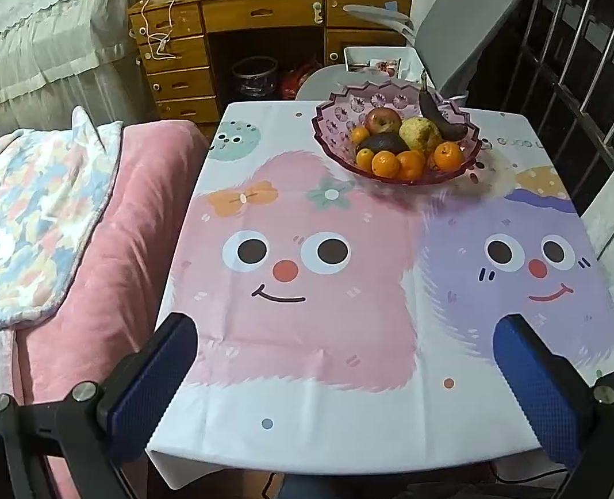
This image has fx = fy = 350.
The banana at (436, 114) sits 555 mm from the camera.
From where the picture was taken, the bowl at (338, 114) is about 591 mm away.
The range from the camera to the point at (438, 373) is 385 mm.
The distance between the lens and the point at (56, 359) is 535 mm.
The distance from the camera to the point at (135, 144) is 861 mm.
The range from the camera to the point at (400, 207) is 528 mm.
